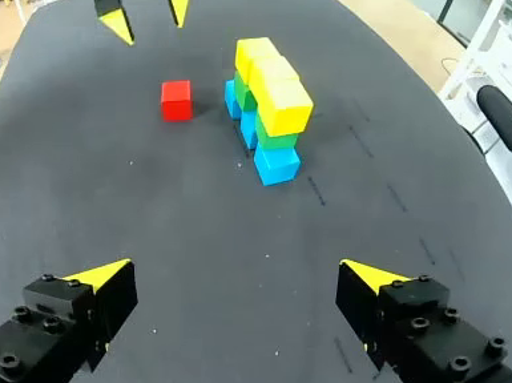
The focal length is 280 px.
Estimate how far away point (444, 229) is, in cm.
24.5
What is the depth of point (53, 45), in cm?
36.1
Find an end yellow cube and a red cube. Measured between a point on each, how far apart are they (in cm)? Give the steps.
End yellow cube: pixel (274, 69), depth ≈ 21.3 cm
Red cube: pixel (177, 105), depth ≈ 27.4 cm
Difference in the image plane ≈ 9.3 cm
Depth difference = 27.4 - 21.3 = 6.1 cm
Straight-line distance = √(difference in the image plane² + depth difference²) = √(9.3² + 6.1²) = 11.1 cm
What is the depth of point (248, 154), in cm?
27.4
